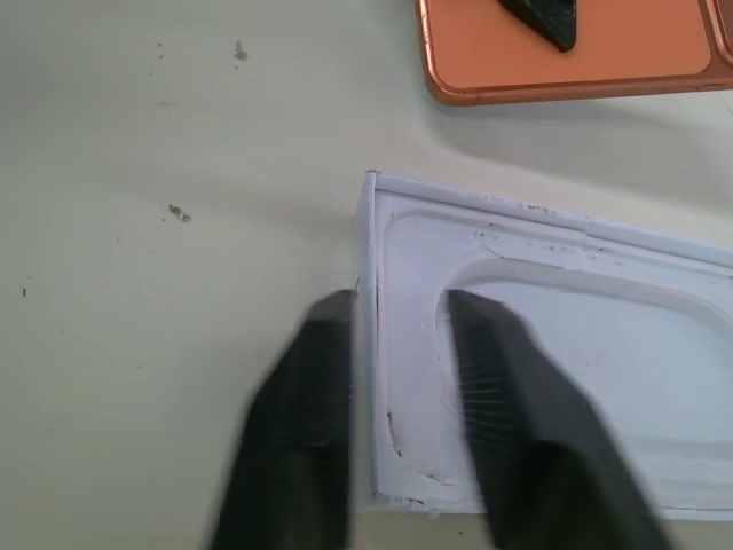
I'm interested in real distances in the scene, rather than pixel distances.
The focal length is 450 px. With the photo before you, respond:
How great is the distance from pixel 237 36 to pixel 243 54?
11 mm

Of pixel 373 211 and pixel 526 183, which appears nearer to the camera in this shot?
pixel 373 211

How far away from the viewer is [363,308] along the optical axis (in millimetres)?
110

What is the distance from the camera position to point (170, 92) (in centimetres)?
15.5

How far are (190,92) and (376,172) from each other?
8.0 cm

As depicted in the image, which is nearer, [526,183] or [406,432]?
[406,432]

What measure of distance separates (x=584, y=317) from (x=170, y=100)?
15.4cm

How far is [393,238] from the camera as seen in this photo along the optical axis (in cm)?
12.2

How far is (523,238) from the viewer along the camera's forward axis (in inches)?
5.38

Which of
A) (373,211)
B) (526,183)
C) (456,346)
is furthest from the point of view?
(526,183)

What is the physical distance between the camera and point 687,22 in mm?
187

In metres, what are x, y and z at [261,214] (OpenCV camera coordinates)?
(-0.030, -0.018, 0.139)

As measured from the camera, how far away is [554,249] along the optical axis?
139mm

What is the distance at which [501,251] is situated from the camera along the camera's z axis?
13.2 centimetres

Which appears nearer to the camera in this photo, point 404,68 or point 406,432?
point 406,432

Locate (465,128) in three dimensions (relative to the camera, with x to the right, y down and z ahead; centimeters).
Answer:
(4.4, -6.2, 19.1)

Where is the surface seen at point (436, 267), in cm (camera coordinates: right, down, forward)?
(2.1, -0.2, 12.3)

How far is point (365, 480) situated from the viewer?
0.091 meters

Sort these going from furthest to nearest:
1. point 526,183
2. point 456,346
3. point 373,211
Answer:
point 526,183
point 373,211
point 456,346

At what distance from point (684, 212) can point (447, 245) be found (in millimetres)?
149

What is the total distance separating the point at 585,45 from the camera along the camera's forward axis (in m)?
0.181

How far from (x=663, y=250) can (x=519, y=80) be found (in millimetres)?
82

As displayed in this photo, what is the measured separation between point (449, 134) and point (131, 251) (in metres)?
0.128
